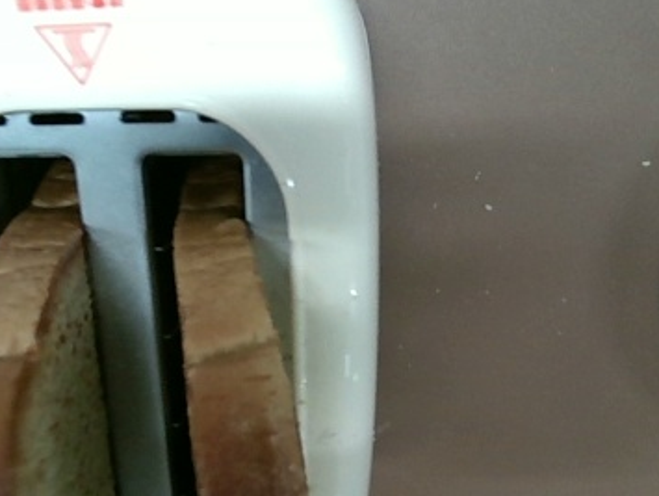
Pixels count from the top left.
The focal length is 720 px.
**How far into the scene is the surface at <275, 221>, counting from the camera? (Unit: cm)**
About 17.6 centimetres

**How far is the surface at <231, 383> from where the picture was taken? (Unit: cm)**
About 13.1 centimetres

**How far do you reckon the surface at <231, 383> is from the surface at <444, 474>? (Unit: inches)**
About 10.9 inches

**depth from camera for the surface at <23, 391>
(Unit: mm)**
About 132 millimetres

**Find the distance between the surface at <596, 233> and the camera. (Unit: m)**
About 0.340 metres

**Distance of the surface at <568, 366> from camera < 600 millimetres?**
Yes

